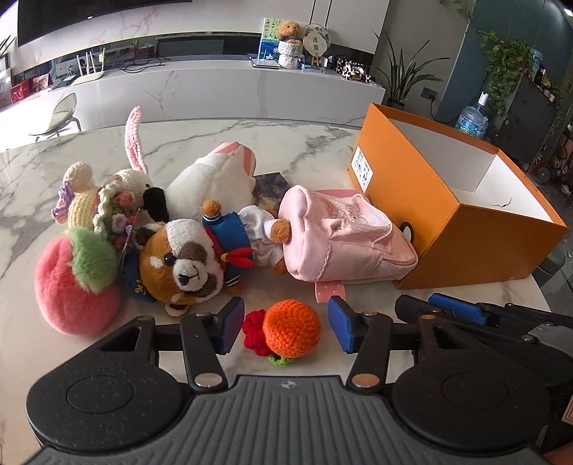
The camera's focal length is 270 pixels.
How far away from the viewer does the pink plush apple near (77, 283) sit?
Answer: 14.3cm
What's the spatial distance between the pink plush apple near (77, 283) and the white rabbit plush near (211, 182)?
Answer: 13.8cm
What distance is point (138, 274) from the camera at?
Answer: 17.5cm
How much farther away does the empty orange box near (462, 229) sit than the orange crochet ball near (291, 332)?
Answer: 2.6cm
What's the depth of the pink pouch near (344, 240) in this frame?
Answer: 18.1cm
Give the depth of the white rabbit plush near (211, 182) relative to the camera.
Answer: 22.0cm
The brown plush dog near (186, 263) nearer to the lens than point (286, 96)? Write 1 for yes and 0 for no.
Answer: 1
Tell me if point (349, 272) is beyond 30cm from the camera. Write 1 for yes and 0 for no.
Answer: 0
